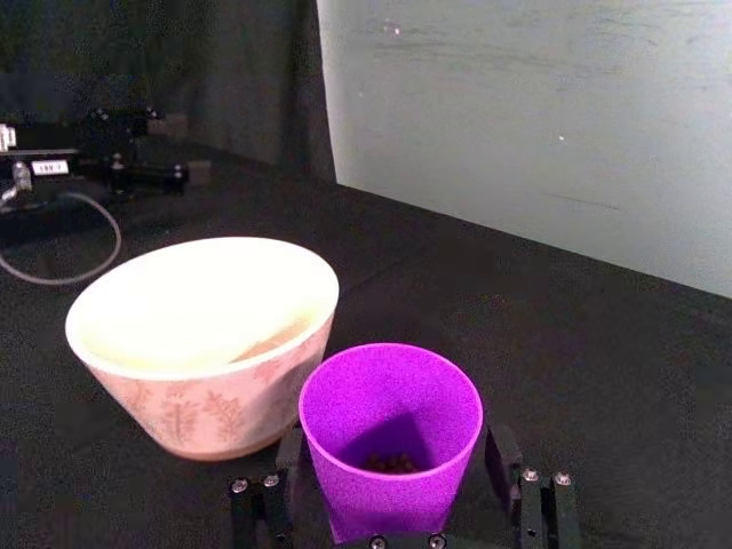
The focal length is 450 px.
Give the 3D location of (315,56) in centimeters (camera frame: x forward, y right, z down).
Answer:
(82.0, -9.1, -40.0)

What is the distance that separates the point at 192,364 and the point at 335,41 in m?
0.806

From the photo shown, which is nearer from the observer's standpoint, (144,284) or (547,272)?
(144,284)

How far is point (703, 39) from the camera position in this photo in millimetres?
540

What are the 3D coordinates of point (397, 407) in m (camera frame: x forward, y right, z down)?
(0.166, 0.012, 0.049)

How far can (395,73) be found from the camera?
2.734 ft

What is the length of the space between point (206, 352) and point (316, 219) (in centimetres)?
26.0

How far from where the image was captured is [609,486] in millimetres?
226

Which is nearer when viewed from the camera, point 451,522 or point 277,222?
point 451,522

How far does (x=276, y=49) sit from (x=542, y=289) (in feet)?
2.309

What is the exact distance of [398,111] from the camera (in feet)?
2.818

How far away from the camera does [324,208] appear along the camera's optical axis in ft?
1.787

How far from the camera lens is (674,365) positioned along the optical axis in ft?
0.989

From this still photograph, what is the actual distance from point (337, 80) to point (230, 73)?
0.215m

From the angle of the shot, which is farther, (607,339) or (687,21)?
(687,21)

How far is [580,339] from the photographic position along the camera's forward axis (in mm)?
327

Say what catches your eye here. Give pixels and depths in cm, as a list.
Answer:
- bowl [206, 332]: 29.5 cm
- cup [390, 434]: 17.0 cm

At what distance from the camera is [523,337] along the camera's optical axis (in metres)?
0.330
